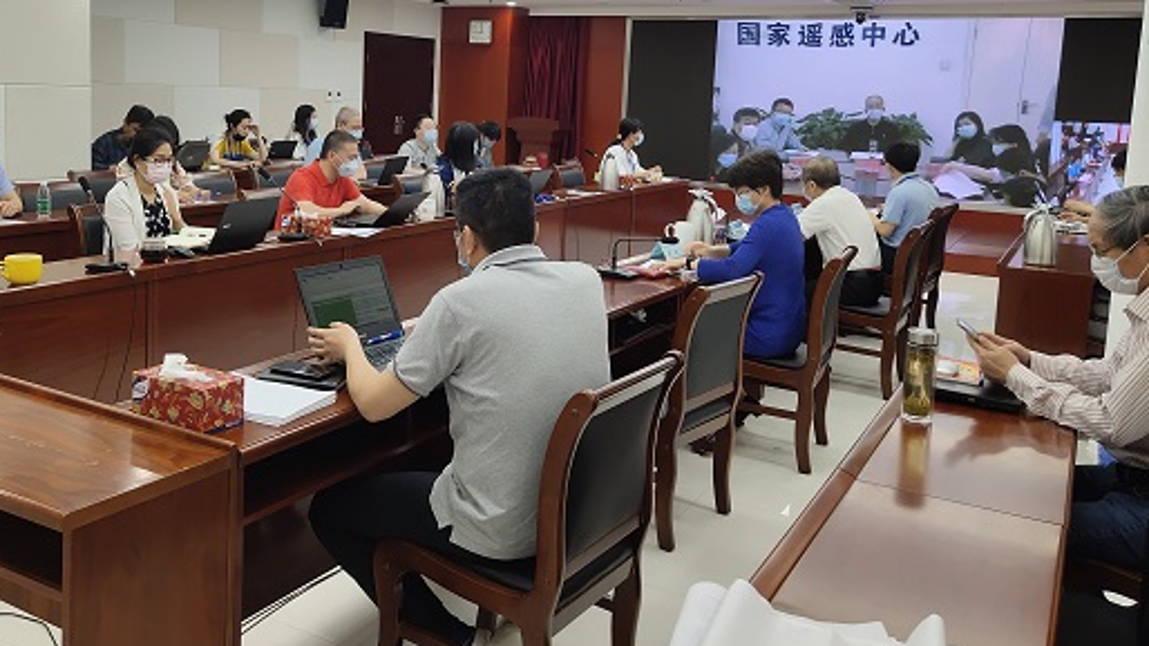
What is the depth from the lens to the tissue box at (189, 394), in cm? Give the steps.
Edges: (134, 386), (244, 410)
Actual size across the line of sight ~ 23.1 cm
Size in the image = sqrt((244 - 134)**2 + (410 - 386)**2) = 113 px
Focal length ~ 1160 px
Depth = focal length * actual size / size in the image = 1160 * 23.1 / 113 = 237.1 cm
